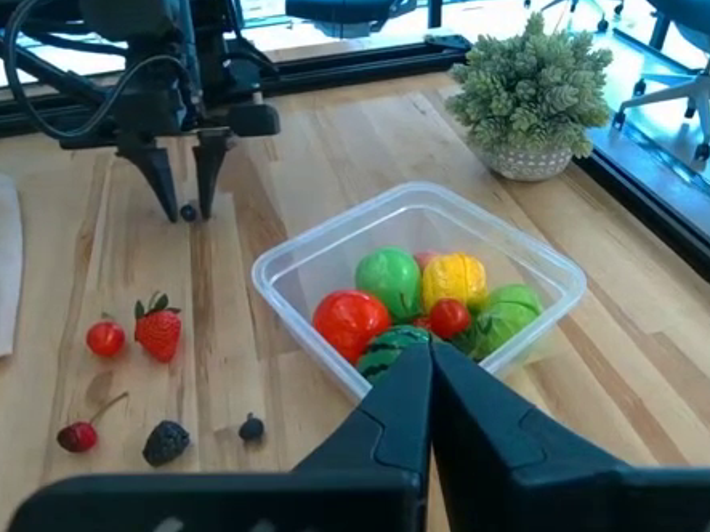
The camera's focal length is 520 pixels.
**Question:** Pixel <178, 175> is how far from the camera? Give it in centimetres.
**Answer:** The camera is 58.3 cm from pixel <178, 175>.

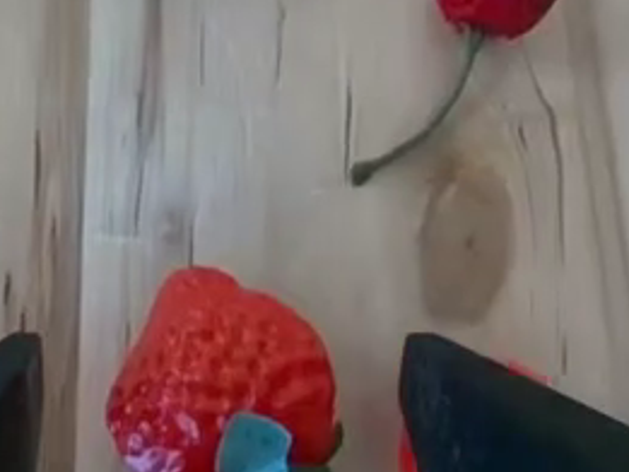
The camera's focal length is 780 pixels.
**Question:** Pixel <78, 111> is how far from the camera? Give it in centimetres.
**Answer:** The camera is 13.0 cm from pixel <78, 111>.

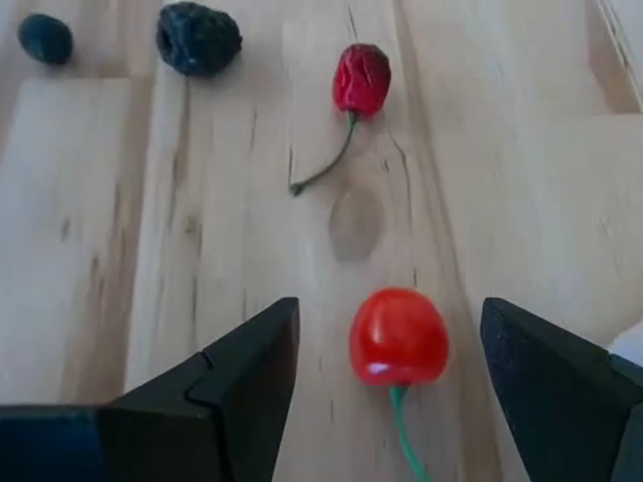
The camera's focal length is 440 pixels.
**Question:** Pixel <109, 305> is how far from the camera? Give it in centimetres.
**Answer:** The camera is 12.7 cm from pixel <109, 305>.

